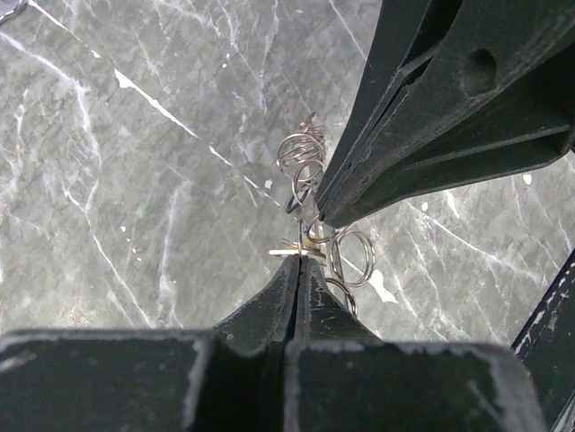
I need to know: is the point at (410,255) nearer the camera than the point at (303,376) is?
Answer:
No
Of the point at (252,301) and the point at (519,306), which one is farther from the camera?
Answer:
It's the point at (519,306).
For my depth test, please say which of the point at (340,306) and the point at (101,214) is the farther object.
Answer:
The point at (101,214) is farther.
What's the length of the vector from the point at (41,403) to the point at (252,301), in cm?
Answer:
About 6.8 cm apart.
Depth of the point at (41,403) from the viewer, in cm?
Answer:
Maybe 3.2 cm.
